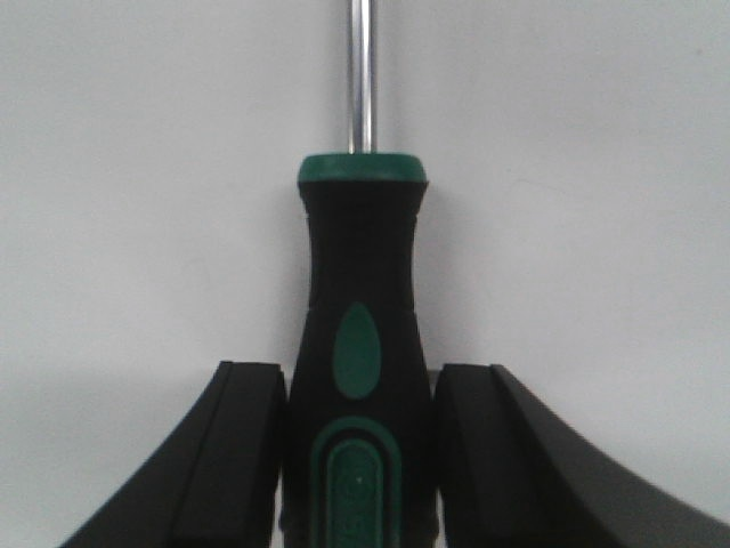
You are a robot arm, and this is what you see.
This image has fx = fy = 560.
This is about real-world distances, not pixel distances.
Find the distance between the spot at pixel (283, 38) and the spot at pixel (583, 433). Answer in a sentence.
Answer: It comes to 111mm.
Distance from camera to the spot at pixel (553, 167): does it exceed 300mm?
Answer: nope
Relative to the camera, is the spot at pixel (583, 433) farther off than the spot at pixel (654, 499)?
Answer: yep
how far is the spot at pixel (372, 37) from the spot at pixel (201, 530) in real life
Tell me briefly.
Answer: 101mm
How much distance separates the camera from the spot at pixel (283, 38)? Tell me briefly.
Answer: Looks like 125mm.
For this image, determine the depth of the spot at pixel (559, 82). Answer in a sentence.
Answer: The camera is 124mm from the spot at pixel (559, 82).
